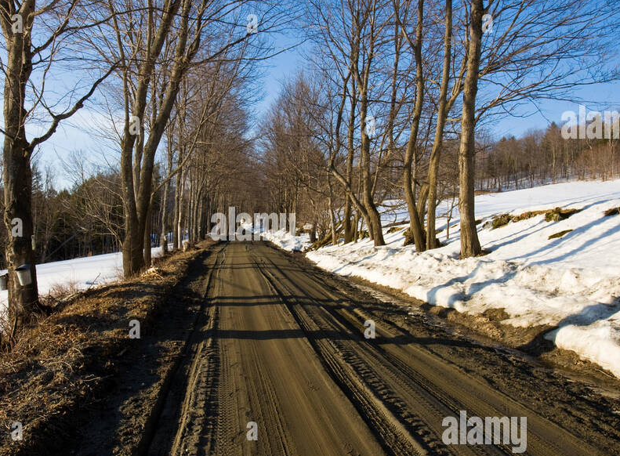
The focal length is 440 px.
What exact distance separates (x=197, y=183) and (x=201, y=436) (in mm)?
30915

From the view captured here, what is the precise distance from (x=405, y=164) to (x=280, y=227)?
47.4 m

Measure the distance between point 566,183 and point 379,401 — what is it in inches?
2224

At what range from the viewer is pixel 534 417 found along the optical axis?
425 cm

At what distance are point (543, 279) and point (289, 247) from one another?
2812 centimetres

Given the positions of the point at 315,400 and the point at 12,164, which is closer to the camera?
the point at 315,400

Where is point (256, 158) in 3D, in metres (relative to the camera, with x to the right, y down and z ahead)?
(-5.24, -6.39, 42.00)

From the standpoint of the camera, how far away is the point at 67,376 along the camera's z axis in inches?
170

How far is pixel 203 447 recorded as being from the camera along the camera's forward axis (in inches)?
134

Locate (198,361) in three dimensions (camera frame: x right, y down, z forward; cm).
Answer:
(-151, 181, 569)

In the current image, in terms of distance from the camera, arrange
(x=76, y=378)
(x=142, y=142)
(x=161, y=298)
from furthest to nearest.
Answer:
(x=142, y=142), (x=161, y=298), (x=76, y=378)

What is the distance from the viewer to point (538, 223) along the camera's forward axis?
15939 mm

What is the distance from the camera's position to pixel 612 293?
7166 mm

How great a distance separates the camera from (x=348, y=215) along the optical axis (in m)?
26.0

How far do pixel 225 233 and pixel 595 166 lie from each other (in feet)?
171

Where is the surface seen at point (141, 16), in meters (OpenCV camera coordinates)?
(-5.14, -6.32, 13.35)

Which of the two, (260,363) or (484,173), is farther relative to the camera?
(484,173)

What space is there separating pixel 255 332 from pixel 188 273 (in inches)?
367

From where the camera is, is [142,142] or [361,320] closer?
[361,320]

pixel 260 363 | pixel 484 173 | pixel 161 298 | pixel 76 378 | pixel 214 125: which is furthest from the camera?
pixel 484 173

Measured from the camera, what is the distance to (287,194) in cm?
4873

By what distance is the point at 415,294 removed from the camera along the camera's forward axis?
35.3ft

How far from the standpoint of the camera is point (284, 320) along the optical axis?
8174 mm
